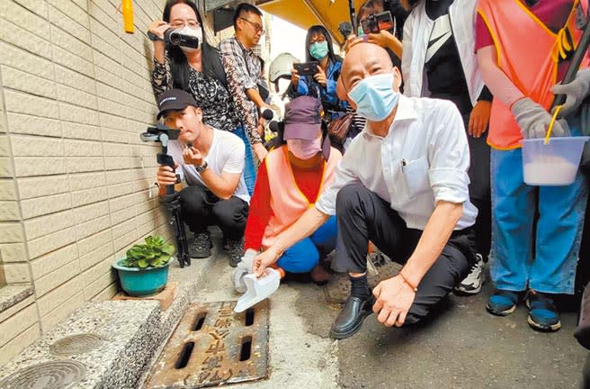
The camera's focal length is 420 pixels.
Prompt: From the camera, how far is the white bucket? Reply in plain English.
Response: Roughly 1.46m from the viewpoint.

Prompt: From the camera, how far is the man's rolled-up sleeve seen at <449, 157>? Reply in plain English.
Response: Roughly 1.46m from the viewpoint.

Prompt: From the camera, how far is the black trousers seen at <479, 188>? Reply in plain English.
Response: Roughly 1.90m from the viewpoint.

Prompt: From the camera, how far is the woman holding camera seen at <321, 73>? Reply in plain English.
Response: Roughly 2.66m from the viewpoint.

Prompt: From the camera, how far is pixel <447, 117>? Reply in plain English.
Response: Roughly 1.51m from the viewpoint.

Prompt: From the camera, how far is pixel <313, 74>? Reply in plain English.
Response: Roughly 2.63m from the viewpoint.

